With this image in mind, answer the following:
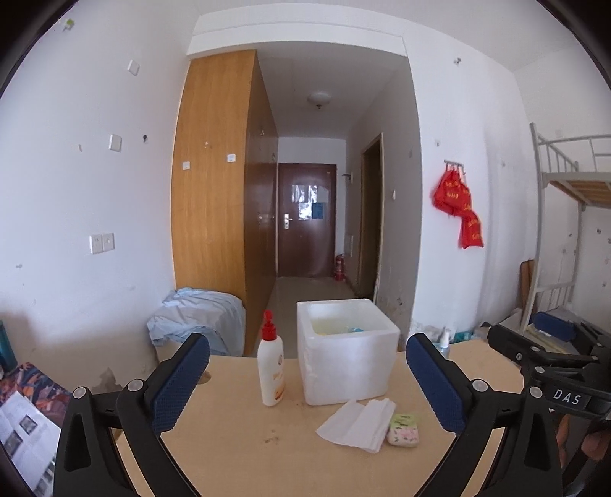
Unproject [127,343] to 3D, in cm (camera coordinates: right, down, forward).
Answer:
(-101.8, 44.0, 99.7)

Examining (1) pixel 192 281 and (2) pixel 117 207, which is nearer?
(2) pixel 117 207

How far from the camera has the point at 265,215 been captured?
8.661 ft

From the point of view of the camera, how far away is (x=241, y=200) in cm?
155.4

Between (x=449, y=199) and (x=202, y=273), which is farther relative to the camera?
(x=202, y=273)

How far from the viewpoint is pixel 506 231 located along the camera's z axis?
1.556 meters

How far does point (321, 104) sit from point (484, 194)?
210.1cm

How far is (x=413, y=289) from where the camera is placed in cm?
165.8

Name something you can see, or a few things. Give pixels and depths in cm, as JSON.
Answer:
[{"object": "wooden wardrobe", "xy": [218, 168], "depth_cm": 149.3}, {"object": "red pump", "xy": [270, 331], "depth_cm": 39.5}, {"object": "wooden table", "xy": [237, 432], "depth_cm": 32.6}]

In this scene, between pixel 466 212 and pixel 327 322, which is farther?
pixel 466 212

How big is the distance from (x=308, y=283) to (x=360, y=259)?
1091mm

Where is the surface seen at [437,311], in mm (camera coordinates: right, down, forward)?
(1054, 367, 1671)

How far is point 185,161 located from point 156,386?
1834mm

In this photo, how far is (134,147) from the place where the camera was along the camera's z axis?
97.4 centimetres

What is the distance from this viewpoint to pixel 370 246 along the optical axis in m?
3.013

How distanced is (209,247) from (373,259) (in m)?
2.141

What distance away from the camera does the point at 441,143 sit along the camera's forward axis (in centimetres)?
139.3

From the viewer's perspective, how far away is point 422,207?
1500mm
